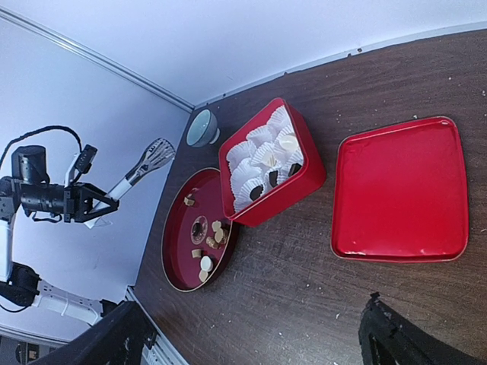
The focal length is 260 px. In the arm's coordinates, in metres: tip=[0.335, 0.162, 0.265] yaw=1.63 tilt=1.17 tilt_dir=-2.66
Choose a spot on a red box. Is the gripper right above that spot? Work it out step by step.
Red box: pixel (308, 180)
Where the gripper would land: (401, 309)
Offset right in the picture ≈ -0.083 m
Offset up in the picture ≈ 0.204 m
Picture right, in the arm's axes = (cos(yaw), sin(yaw)) = (cos(1.63), sin(1.63)) = (-0.059, 0.998)
Picture up, in the arm's axes = (-sin(yaw), cos(yaw)) = (-0.998, -0.059)
Move = offset right × picture right + offset up × picture up = -0.083 × (-0.059, 0.998) + 0.204 × (-0.998, -0.059) = (-0.199, -0.095) m
Target = tip + move = (0.335, 0.162) + (-0.199, -0.095) = (0.136, 0.067) m
Length of the move = √((-0.199)² + (-0.095)²) = 0.221 m
Lined up (within 0.02 m)? 0.221 ≥ 0.02, so no
